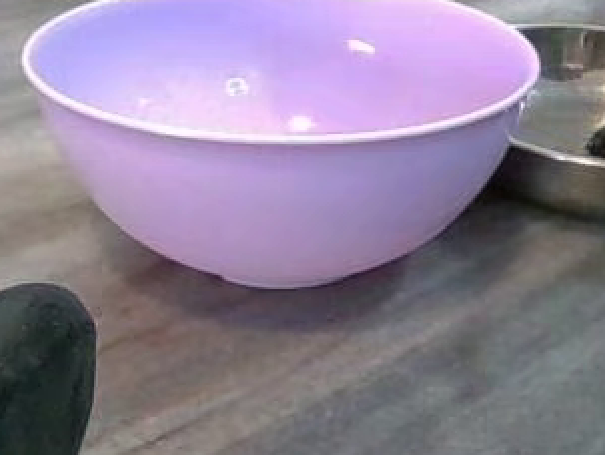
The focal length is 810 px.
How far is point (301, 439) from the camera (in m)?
0.190
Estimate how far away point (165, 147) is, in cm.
18.2
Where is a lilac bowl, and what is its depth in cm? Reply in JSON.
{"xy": [177, 99], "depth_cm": 27.5}
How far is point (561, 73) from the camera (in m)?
0.364
